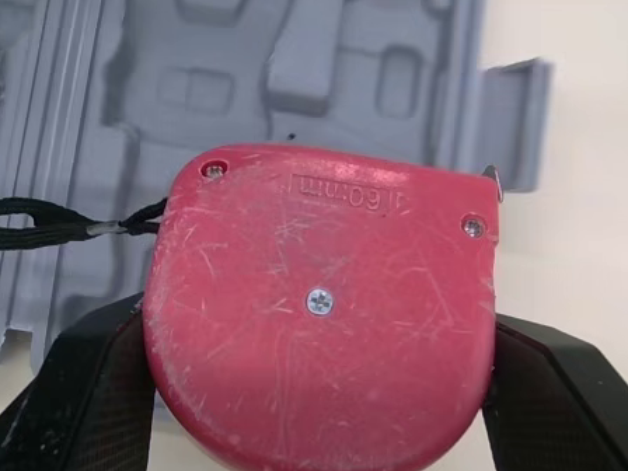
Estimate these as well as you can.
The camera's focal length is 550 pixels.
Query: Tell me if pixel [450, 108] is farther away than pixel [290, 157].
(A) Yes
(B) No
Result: A
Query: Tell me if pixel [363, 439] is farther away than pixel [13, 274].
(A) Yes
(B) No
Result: B
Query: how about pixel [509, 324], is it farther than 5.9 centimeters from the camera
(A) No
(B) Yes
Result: B
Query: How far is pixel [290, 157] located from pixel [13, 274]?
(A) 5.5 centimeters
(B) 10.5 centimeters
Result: B
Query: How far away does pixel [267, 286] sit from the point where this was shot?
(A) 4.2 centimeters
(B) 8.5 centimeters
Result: B
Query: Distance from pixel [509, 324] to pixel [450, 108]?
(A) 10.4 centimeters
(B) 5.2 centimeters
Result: A
